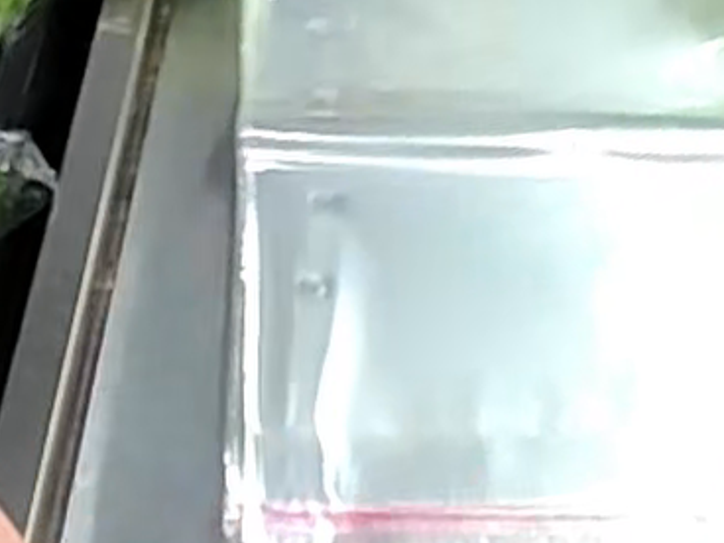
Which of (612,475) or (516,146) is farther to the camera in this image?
(516,146)

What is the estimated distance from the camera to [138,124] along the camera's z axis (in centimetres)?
56.2

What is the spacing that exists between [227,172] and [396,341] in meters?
0.10

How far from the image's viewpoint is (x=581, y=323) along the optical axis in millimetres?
512

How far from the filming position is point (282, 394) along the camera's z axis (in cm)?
49.3

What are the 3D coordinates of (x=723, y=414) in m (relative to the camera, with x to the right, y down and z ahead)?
(0.126, 0.049, 0.497)

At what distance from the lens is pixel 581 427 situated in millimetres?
493

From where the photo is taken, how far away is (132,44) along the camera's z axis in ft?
1.89

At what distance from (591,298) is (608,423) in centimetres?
4.9

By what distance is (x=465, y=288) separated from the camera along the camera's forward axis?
51.7 cm

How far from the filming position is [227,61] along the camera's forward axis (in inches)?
22.24

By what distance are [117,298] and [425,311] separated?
4.56 inches

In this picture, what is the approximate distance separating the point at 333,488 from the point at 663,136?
0.621 feet

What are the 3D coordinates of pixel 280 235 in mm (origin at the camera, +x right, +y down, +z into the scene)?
(-31, -14, 525)

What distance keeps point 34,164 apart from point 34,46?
0.283 ft

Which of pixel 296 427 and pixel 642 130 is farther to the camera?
pixel 642 130

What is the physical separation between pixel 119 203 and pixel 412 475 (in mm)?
157

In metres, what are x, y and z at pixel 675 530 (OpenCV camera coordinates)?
(0.104, 0.086, 0.476)

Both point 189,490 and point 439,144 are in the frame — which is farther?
point 439,144

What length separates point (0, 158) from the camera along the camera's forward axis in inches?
19.67

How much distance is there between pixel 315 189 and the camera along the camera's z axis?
52.9cm
